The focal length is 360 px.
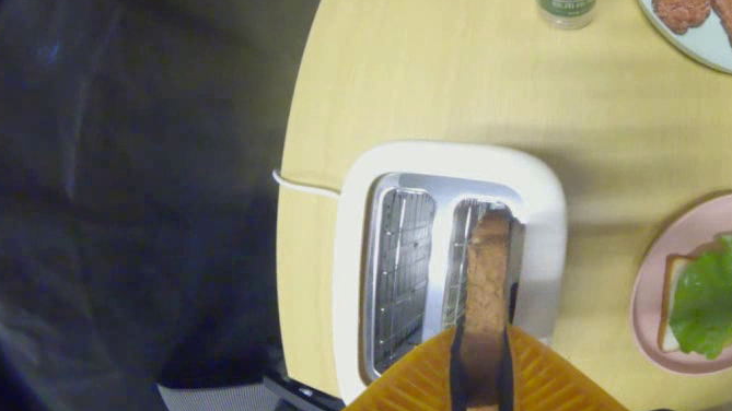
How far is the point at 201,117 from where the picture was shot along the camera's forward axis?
0.560 metres

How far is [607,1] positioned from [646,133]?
0.583 feet

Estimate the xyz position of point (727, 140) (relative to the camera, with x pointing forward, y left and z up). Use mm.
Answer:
(203, -329, 71)

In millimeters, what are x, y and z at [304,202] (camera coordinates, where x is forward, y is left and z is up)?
(466, 81, 3)

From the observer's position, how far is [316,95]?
450 millimetres

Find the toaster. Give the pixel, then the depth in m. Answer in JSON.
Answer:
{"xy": [543, 188], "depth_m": 0.151}

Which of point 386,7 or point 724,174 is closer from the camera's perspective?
point 724,174

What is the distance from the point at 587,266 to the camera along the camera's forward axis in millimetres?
287

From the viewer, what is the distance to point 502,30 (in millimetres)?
320

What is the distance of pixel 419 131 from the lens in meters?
0.373

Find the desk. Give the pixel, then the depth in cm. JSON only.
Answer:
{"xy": [455, 80], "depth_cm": 35.0}

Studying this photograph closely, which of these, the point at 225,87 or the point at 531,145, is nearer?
the point at 531,145

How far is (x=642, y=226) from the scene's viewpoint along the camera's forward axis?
0.257 m

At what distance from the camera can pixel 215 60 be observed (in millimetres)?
531

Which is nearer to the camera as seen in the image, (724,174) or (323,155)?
(724,174)

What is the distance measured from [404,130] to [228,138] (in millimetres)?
382

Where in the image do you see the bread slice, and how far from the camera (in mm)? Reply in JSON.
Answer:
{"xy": [488, 276], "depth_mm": 120}

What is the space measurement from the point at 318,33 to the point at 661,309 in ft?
1.849

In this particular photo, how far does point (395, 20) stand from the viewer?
0.388 m

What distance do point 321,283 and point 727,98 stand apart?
1.745 feet
